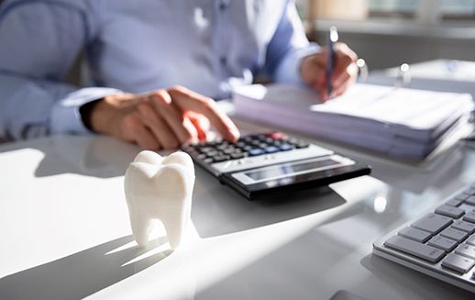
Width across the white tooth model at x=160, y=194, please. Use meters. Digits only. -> 0.046
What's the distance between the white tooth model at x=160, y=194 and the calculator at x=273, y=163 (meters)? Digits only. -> 0.171
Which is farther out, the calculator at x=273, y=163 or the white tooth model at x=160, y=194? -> calculator
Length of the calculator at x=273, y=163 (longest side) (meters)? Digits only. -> 0.172
